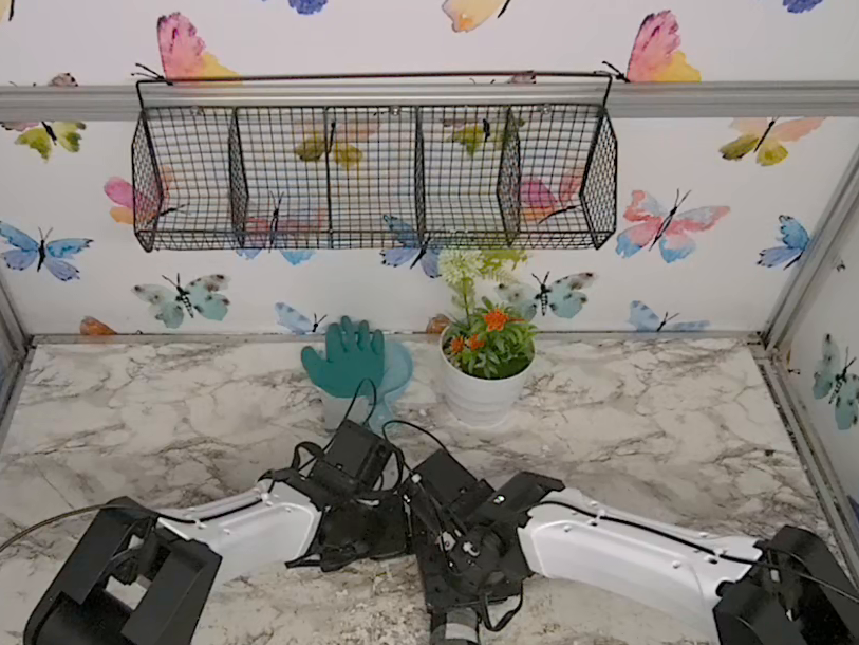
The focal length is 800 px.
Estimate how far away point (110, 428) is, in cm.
113.0
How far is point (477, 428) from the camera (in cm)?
112.6
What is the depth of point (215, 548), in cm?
56.6
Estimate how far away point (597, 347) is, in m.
1.228
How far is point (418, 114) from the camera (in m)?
0.945
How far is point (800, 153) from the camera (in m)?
1.026
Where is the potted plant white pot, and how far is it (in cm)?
(486, 357), 102.5 cm
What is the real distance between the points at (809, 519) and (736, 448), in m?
0.130
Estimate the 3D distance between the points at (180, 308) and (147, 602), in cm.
78.2
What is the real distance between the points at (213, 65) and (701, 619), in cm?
79.7
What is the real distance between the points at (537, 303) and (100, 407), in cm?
67.7
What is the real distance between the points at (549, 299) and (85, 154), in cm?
70.0
